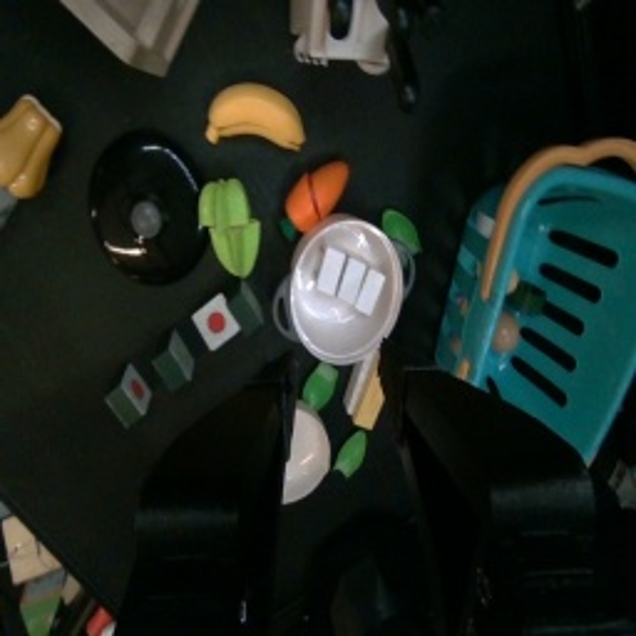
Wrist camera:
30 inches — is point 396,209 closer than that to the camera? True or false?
True.
